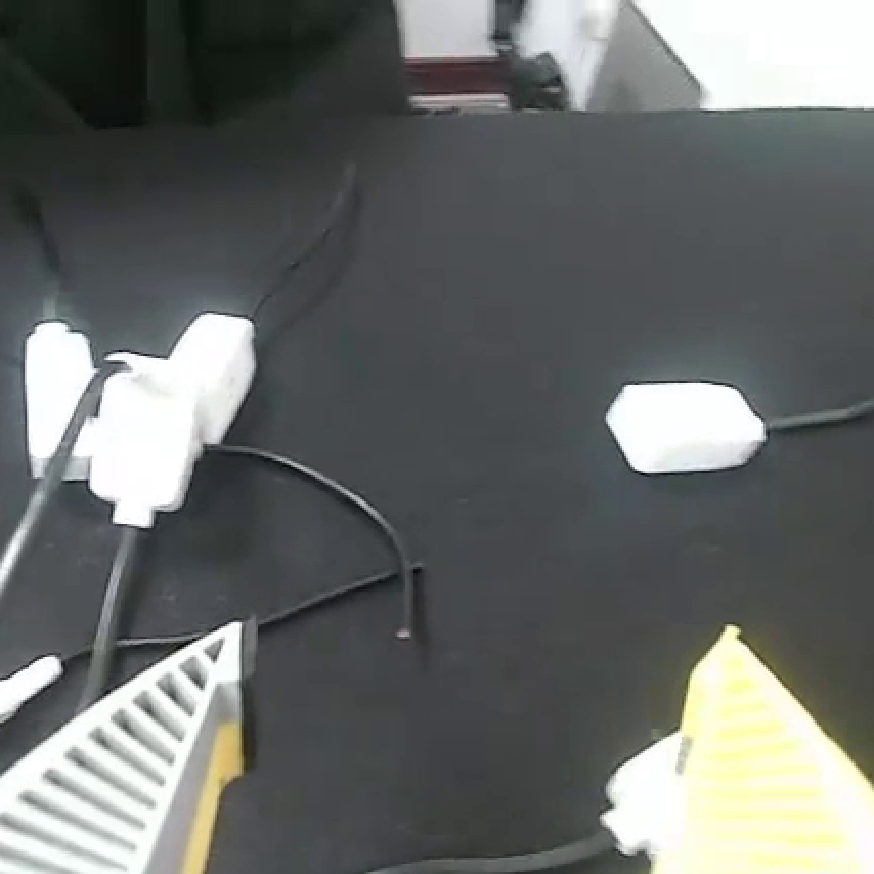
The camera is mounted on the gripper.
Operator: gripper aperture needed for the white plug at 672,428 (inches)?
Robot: 1.2 inches
